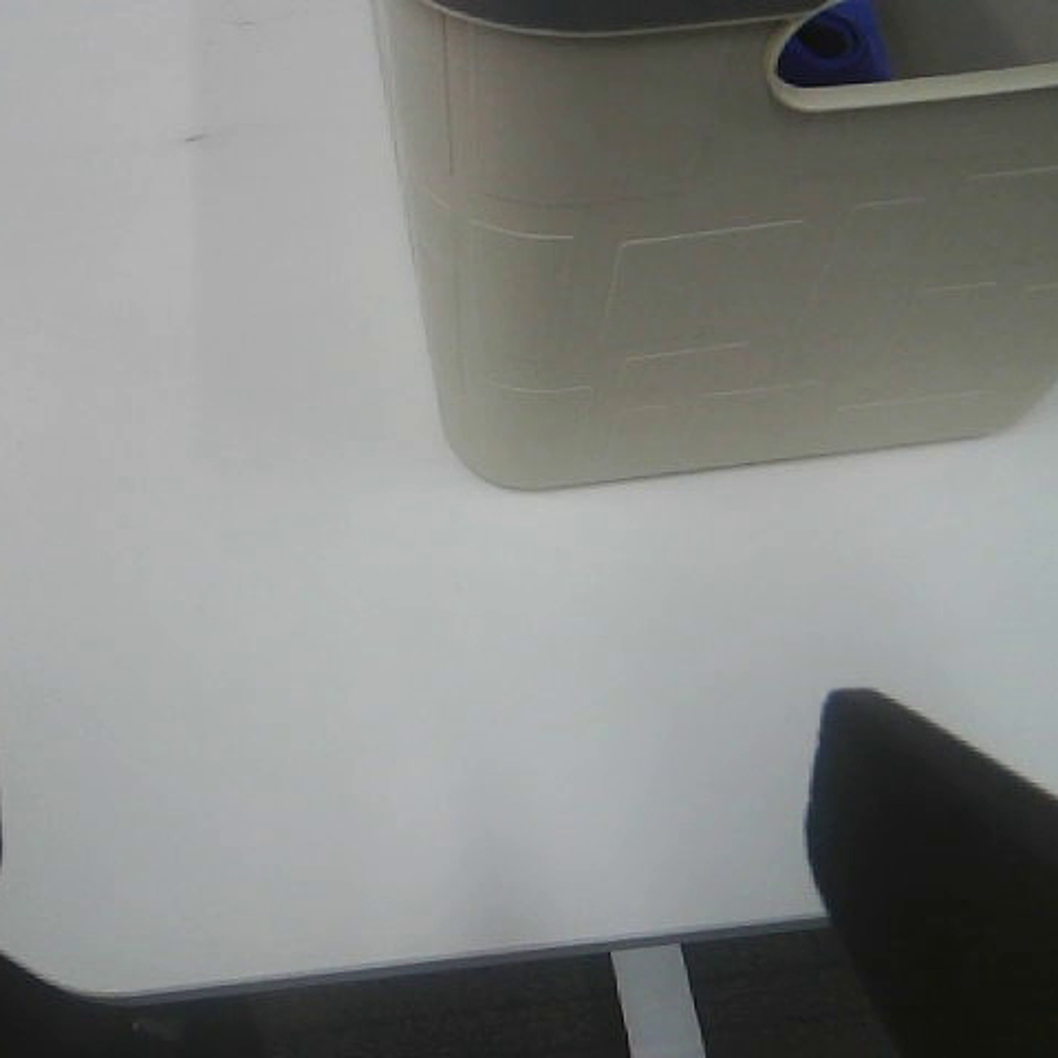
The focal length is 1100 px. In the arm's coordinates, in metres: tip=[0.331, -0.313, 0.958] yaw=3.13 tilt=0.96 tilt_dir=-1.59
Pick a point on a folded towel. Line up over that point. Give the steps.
Folded towel: pixel (838, 40)
Spot straight below the gripper: below the image
Gap right in the image ≈ 0.163 m
Gap up in the image ≈ 0.310 m
Image right, in the arm's axes = (cos(yaw), sin(yaw)) = (cos(3.13), sin(3.13)) = (-1.000, 0.012)
Image up, in the arm's axes = (-sin(yaw), cos(yaw)) = (-0.012, -1.000)
Move = gap right × image right + gap up × image up = 0.163 × (-1.000, 0.012) + 0.310 × (-0.012, -1.000) = (-0.167, -0.308) m
Goal = tip + move = (0.331, -0.313) + (-0.167, -0.308) = (0.164, -0.621) m
Distance to move = √((-0.167)² + (-0.308)²) = 0.350 m
Lined up already (within 0.02 m)? 0.350 ≥ 0.02, so no
